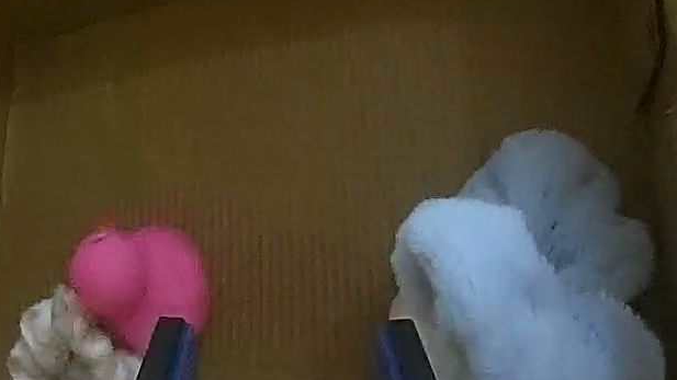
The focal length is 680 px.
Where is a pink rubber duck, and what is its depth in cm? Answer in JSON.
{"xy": [128, 278], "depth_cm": 22.1}
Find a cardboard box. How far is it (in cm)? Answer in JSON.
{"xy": [257, 11], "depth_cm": 27.1}
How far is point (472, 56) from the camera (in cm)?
23.0
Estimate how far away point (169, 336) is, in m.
0.11
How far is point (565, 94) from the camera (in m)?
0.21
